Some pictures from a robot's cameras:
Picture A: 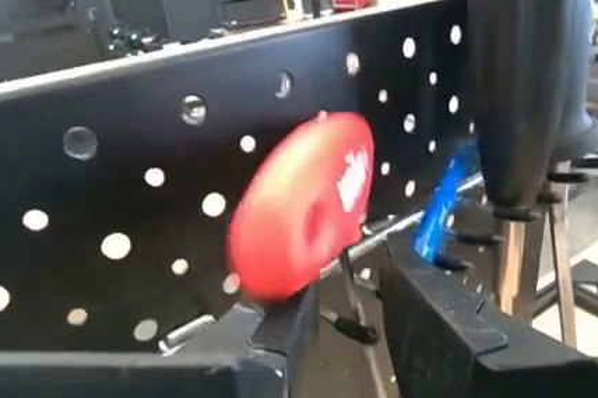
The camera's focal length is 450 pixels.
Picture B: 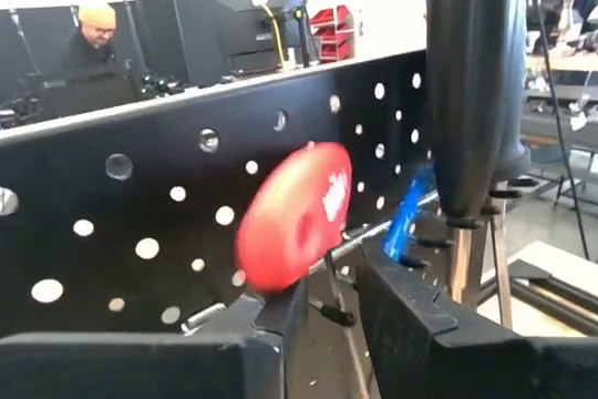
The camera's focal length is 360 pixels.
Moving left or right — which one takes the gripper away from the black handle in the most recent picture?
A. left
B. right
A.
